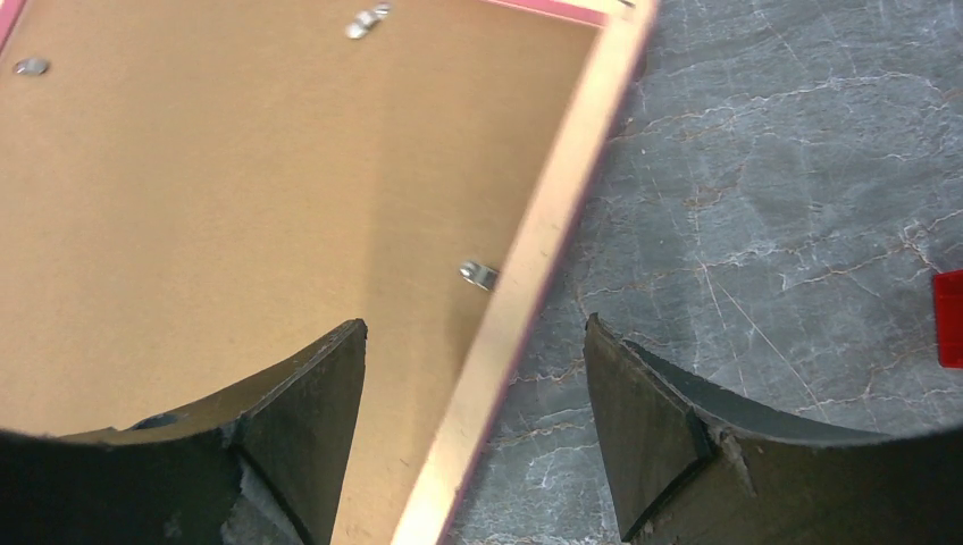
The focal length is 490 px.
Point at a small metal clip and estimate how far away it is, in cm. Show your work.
Pixel: (479, 275)
Edge pixels: (460, 267), (496, 282)
Size in the image = √((496 − 460)² + (282 − 267)²) = 39 px
Physical size ≈ 1.6 cm
Depth = focal length × physical size / size in the image = 490 × 1.6 / 39 = 20.1 cm
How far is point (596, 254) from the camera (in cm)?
19.4
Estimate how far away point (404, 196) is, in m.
0.209
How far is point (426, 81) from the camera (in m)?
0.215
